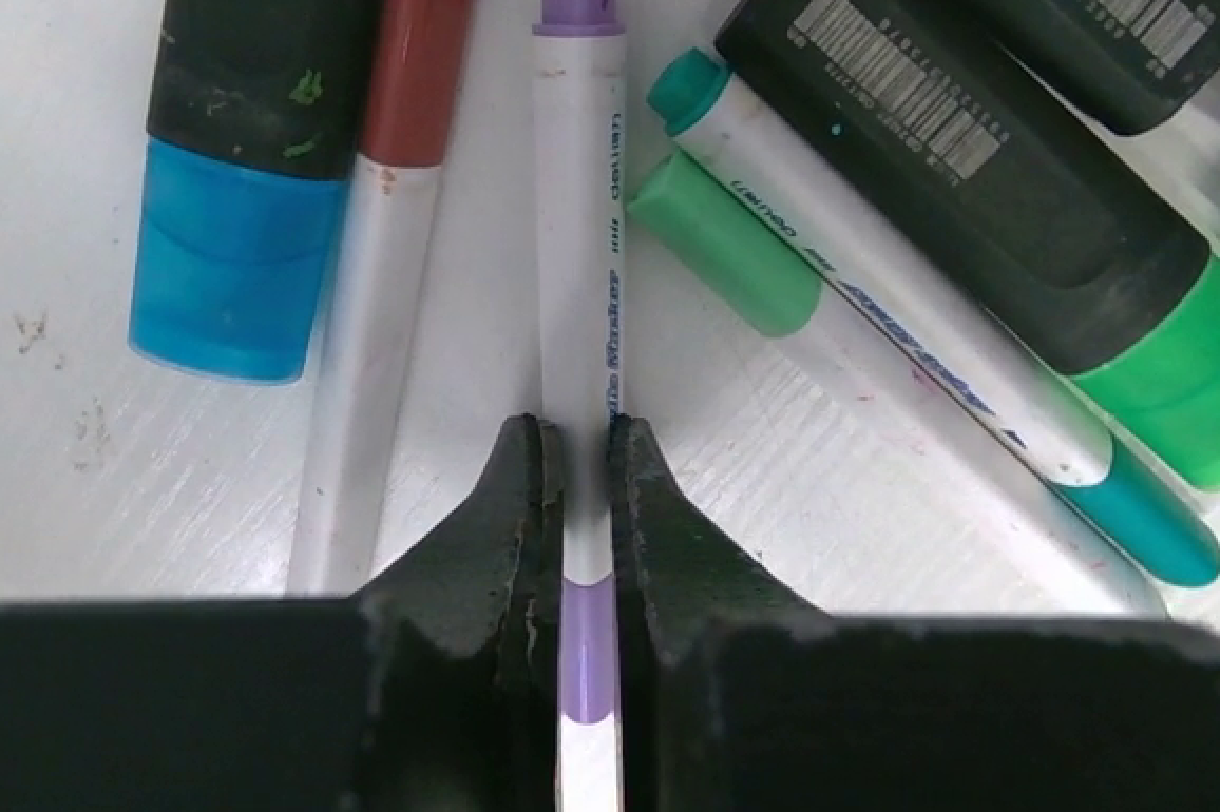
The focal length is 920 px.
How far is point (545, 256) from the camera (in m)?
0.129
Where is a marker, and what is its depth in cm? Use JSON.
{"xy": [425, 22], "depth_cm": 11.7}
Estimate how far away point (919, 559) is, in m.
0.160
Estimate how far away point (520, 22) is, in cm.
12.8
